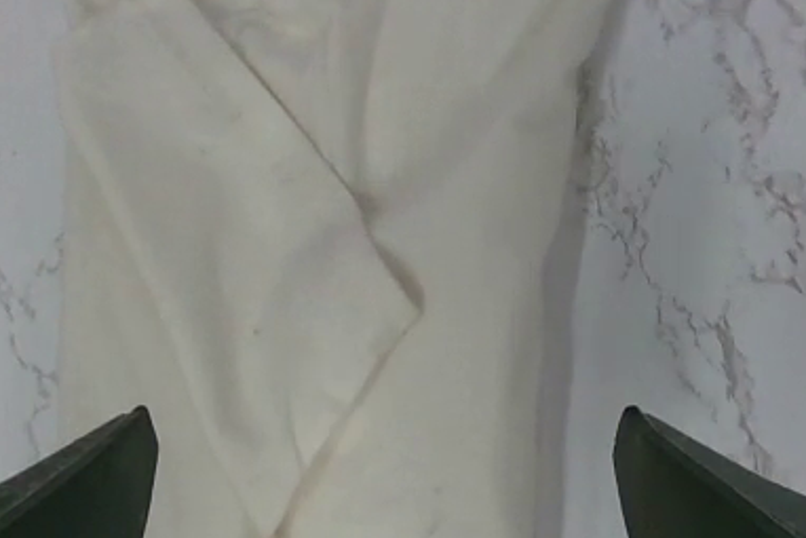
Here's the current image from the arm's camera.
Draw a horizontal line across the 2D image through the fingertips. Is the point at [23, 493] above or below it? Below.
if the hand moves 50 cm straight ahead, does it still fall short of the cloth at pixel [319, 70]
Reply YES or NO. NO.
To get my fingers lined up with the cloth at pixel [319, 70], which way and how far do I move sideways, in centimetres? Left by 2.5 cm.
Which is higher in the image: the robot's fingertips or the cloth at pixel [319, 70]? The cloth at pixel [319, 70].
